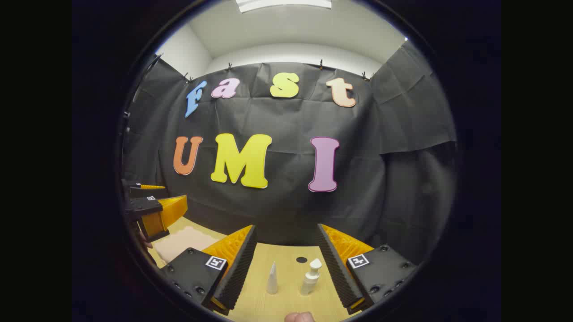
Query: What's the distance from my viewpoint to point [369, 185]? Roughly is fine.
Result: Maybe 82 cm.
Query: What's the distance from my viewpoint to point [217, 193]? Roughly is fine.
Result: Maybe 86 cm.
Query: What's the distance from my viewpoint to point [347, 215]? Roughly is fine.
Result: Maybe 82 cm.
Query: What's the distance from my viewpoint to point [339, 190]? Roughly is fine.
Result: Maybe 83 cm.
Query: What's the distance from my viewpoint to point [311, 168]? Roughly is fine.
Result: Maybe 81 cm.
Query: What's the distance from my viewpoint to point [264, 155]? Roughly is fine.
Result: Maybe 83 cm.
